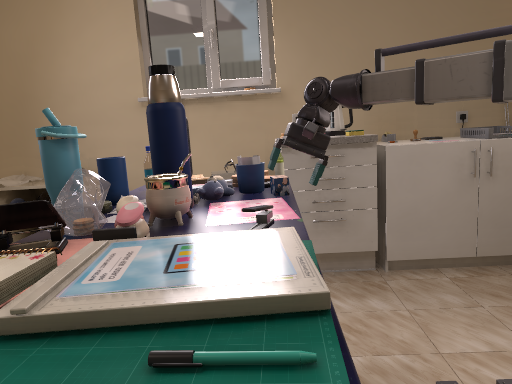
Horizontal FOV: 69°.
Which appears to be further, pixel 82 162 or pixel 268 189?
pixel 82 162

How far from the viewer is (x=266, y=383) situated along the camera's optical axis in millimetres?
265

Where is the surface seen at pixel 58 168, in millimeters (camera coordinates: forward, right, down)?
(796, -421, -50)

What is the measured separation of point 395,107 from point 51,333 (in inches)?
109.01

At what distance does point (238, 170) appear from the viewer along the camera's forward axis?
3.556ft

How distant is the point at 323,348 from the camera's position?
0.993 feet

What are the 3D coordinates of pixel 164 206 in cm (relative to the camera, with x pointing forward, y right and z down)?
(73.8, -18.1, 2.9)

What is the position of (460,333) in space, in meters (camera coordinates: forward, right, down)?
(1.647, 0.902, 0.624)

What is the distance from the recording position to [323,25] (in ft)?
8.707

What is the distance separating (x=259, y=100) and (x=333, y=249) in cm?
120.8

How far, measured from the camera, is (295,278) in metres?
0.387

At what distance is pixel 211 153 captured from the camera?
9.304 ft

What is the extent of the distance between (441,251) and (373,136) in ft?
2.765

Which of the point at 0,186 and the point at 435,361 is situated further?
the point at 0,186

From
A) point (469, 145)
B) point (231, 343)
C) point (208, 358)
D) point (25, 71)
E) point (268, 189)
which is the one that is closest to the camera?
point (208, 358)

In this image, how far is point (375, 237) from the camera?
231.5 cm

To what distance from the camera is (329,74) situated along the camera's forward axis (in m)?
2.707

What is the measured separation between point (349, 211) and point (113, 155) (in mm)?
1809

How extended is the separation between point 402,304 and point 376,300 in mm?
131

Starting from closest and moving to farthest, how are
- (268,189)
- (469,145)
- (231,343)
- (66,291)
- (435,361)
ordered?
(231,343), (66,291), (268,189), (435,361), (469,145)

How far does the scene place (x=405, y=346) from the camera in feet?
5.178

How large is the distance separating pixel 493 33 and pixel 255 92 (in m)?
2.158
